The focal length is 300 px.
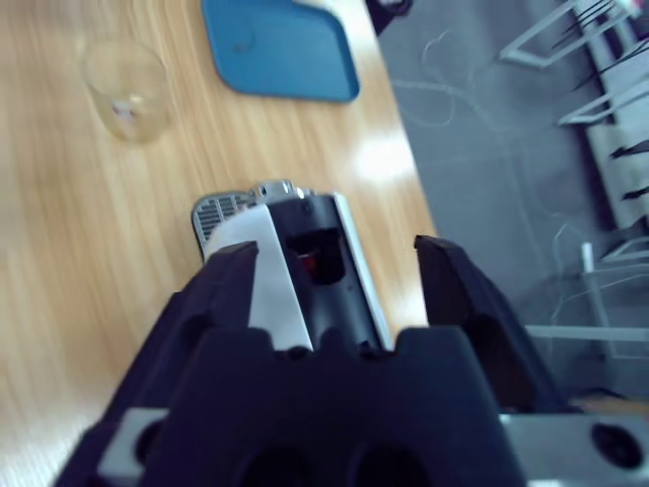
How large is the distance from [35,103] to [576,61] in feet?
14.992

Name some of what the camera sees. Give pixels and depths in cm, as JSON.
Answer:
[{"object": "tumbler", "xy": [126, 90], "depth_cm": 35.1}]

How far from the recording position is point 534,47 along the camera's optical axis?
2690 millimetres

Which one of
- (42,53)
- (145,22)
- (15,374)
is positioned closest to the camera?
(15,374)

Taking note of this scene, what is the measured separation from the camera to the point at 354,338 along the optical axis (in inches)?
7.75

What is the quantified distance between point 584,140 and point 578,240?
1160mm

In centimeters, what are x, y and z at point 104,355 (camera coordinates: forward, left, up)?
(30.3, 23.2, -9.9)

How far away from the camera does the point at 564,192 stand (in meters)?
2.491

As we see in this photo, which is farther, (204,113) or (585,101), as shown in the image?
(585,101)

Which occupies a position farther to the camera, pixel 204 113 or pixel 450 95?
pixel 450 95

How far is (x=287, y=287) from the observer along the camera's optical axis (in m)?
0.184

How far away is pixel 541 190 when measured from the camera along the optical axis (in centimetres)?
231.0

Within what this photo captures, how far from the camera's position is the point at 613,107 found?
9.592 feet

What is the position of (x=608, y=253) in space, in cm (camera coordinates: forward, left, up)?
(272.8, -253.9, 4.7)

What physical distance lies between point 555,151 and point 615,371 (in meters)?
1.915

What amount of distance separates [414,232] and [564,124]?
3.156 meters

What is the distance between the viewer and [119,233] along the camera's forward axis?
327mm

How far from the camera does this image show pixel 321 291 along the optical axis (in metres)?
0.193
